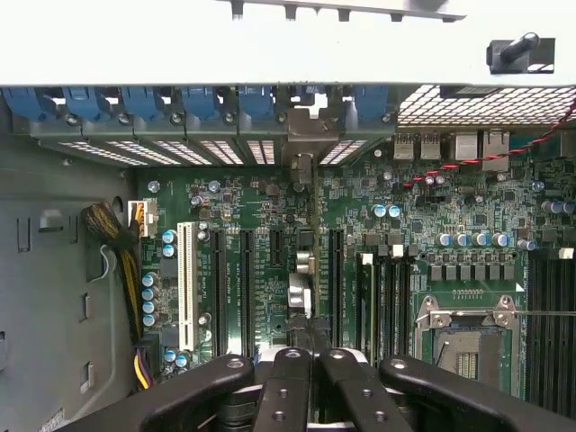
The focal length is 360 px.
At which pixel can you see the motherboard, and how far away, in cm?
(271, 224), 24.5 cm

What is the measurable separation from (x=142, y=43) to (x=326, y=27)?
5.0 cm

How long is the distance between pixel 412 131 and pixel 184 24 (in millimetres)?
166

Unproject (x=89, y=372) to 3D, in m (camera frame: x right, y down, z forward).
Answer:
(-0.108, 0.083, 0.191)

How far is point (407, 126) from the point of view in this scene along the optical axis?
210mm

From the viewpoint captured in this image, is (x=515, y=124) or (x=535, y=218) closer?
(x=515, y=124)

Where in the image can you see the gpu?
(300, 297)

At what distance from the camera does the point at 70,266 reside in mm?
176

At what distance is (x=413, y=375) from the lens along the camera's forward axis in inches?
3.78

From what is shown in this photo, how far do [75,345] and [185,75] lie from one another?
6.13 inches

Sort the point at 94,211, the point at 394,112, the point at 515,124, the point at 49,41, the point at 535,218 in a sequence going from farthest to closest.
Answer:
the point at 535,218, the point at 515,124, the point at 94,211, the point at 394,112, the point at 49,41

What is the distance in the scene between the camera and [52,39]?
0.308 ft

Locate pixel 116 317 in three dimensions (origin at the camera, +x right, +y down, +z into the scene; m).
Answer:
(-0.108, 0.061, 0.223)

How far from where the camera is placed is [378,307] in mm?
246

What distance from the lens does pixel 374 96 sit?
0.401ft

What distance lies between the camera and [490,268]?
0.797 feet

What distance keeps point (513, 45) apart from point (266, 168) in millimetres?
168

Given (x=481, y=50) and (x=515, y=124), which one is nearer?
(x=481, y=50)

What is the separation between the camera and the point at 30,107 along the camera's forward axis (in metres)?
0.123
